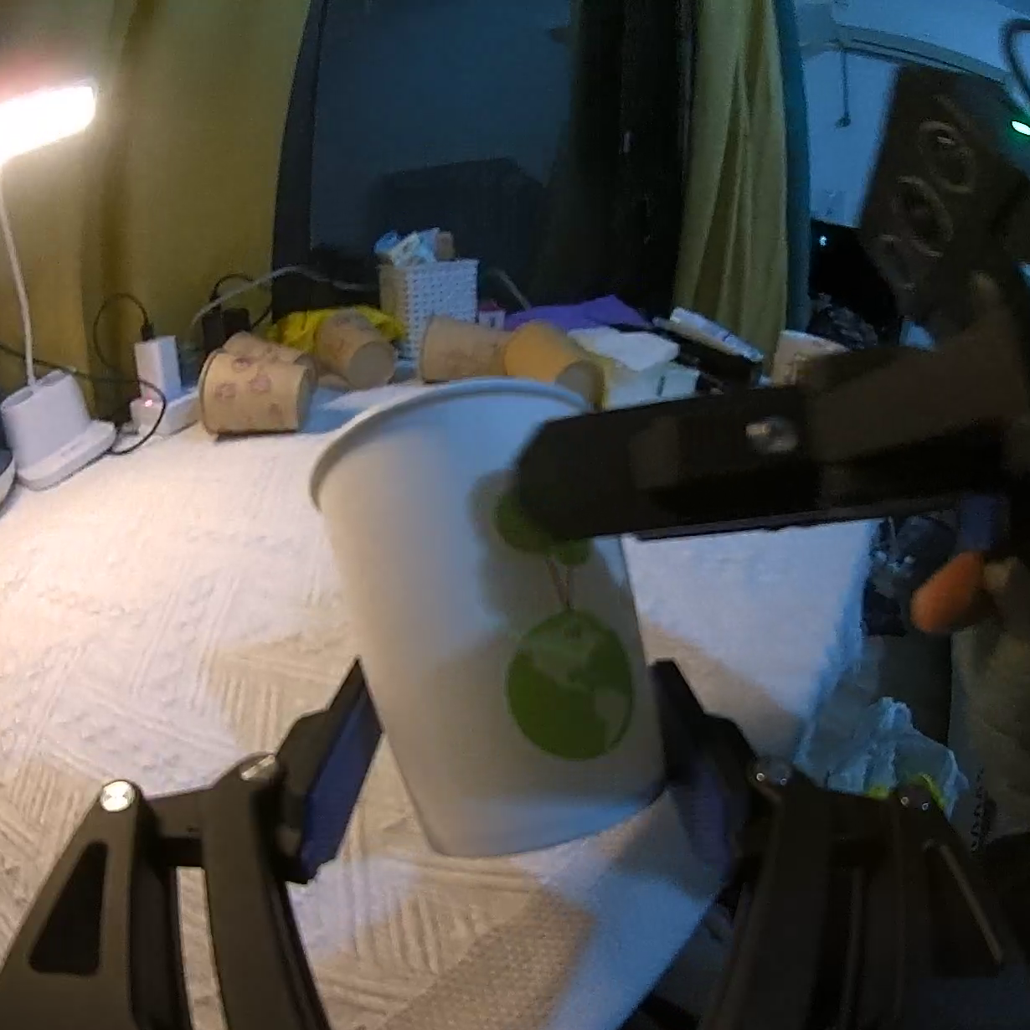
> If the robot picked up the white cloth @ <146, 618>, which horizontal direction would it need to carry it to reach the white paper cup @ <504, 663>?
Right.
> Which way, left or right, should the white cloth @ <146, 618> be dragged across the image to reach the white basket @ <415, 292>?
Right.
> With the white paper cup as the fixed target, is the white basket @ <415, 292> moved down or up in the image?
Down.
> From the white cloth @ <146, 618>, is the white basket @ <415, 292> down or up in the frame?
Up.
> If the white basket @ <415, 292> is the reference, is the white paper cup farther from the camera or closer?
Closer.
